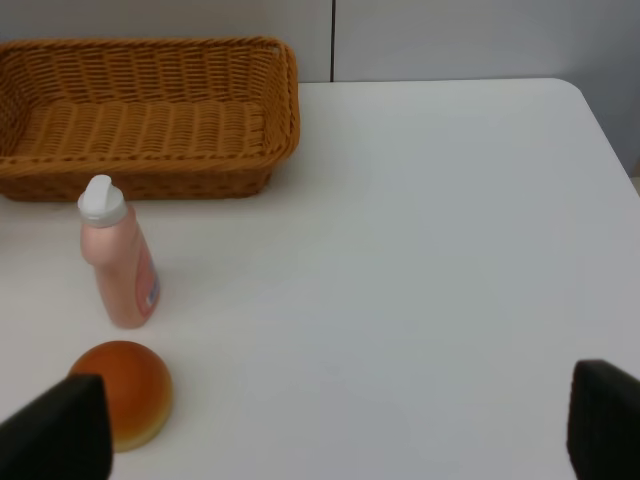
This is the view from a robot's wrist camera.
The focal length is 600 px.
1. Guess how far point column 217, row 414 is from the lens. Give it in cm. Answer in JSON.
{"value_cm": 41}
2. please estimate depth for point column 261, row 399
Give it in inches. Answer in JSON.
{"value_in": 16}
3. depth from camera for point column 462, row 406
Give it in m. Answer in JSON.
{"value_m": 0.41}
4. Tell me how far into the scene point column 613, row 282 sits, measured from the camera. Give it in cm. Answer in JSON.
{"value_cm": 49}
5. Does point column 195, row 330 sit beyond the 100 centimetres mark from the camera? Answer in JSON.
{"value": false}
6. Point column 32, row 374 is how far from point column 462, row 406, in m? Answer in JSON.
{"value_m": 0.30}
